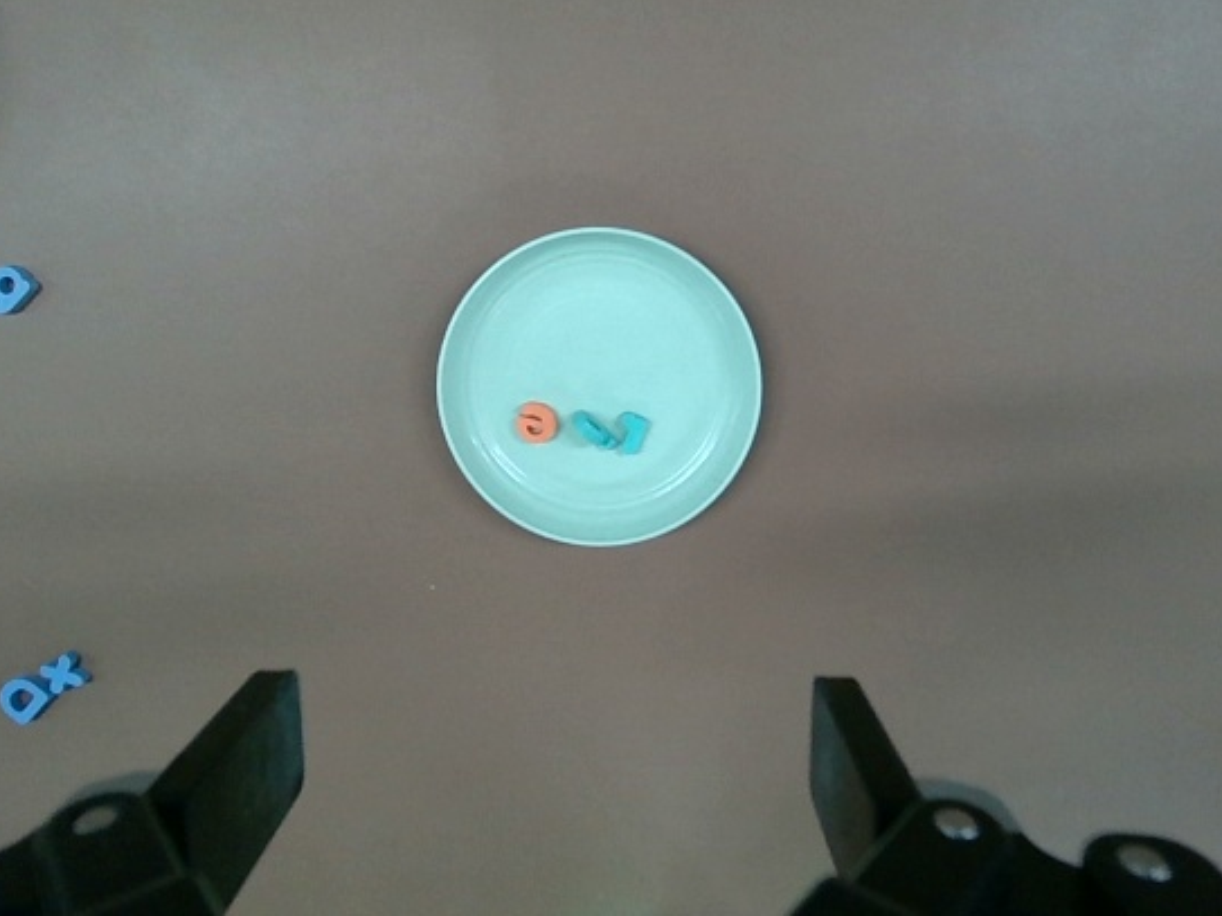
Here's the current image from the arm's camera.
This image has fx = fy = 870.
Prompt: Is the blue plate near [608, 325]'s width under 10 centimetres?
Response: no

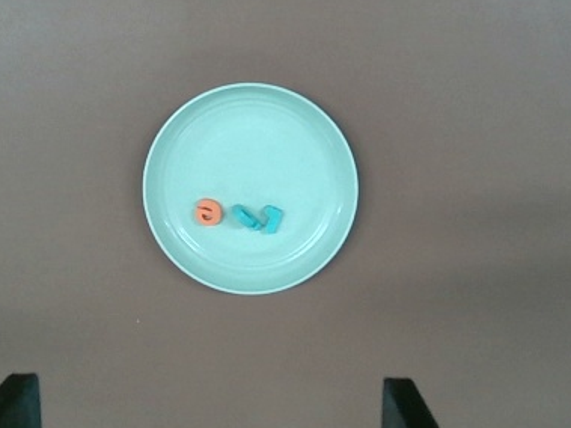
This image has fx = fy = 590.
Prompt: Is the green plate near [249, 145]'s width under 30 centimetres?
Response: yes

